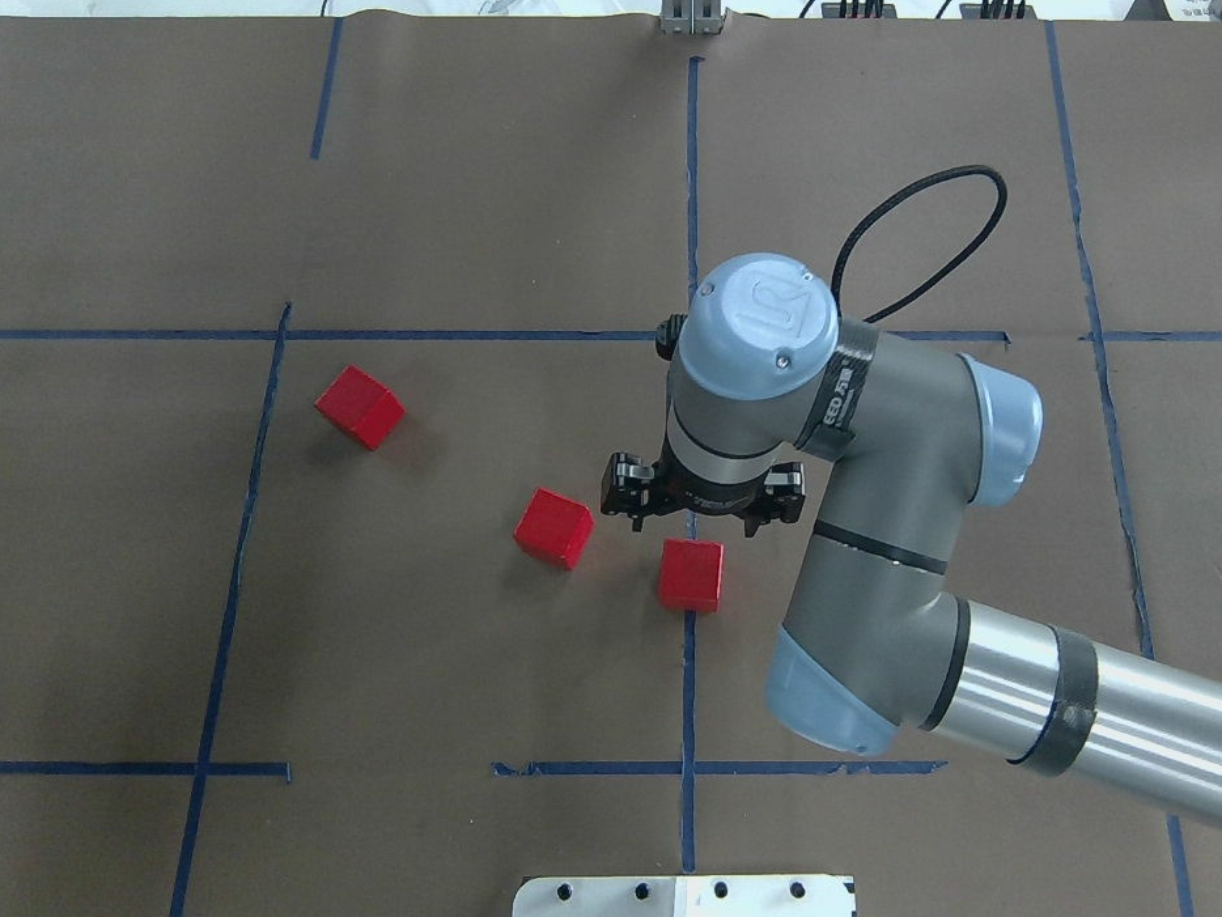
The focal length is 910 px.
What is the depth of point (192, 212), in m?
0.942
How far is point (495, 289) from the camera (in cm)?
91.7
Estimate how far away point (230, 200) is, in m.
0.944
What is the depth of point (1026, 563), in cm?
82.0
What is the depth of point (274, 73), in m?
1.013
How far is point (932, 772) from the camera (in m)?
0.759
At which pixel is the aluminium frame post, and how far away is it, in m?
(688, 4), 0.992 m
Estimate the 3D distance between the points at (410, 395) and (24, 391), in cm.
36.6
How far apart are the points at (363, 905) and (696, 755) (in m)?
0.283
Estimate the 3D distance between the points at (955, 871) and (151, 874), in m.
0.636
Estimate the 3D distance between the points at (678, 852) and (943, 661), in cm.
37.2
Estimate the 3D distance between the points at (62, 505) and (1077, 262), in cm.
99.6
